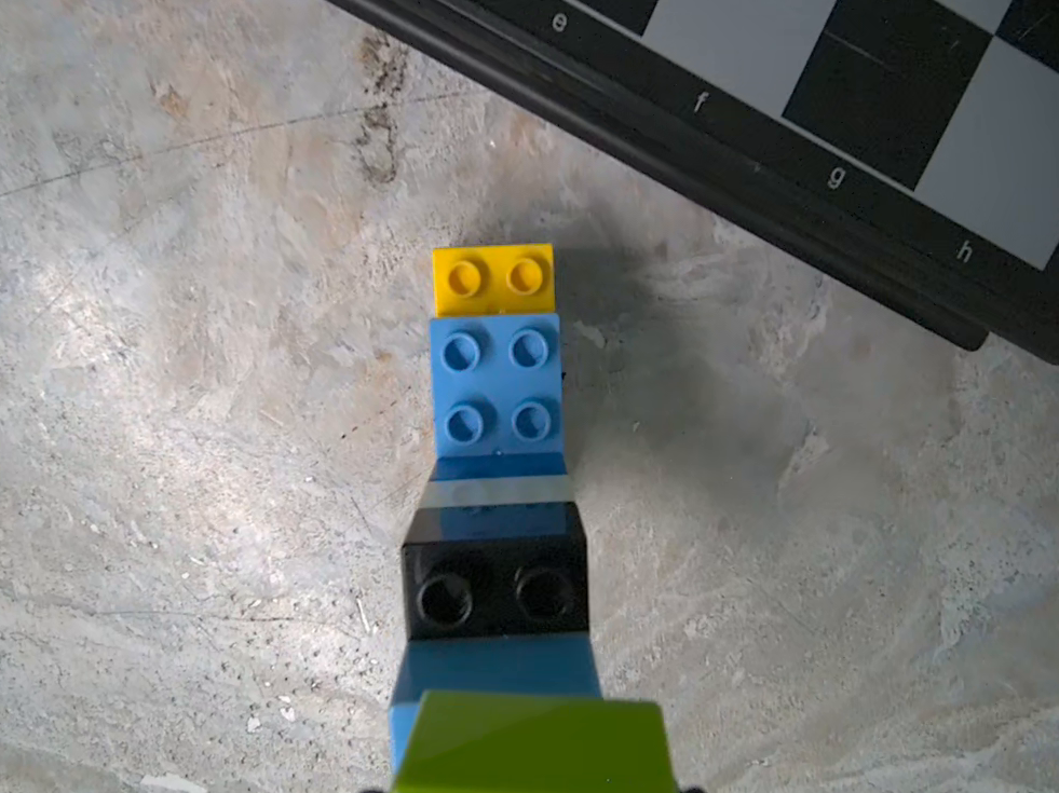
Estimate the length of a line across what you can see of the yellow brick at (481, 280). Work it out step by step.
Actual span ≈ 2.9 cm
Opposite edges: (433, 282), (553, 278)
Span in pixels = √((553 − 433)² + (282 − 278)²) = 120 px
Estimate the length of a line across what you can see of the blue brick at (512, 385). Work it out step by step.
Actual span ≈ 3.1 cm
Opposite edges: (432, 387), (560, 384)
Span in pixels = √((560 − 432)² + (387 − 384)²) = 128 px
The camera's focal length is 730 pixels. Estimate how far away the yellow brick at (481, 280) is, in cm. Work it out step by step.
Distance from the camera = focal length × actual span / span in pixels = 730 × 2.9 / 120 = 17.6 cm
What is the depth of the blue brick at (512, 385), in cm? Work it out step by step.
Distance from the camera = focal length × actual span / span in pixels = 730 × 3.1 / 128 = 17.7 cm
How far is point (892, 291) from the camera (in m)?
0.227
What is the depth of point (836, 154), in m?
0.206
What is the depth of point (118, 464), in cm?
23.6
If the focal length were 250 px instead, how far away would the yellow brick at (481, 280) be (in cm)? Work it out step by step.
Distance from the camera = focal length × actual span / span in pixels = 250 × 2.9 / 120 = 6.0 cm
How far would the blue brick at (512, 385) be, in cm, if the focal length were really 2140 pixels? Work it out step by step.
Distance from the camera = focal length × actual span / span in pixels = 2140 × 3.1 / 128 = 51.8 cm
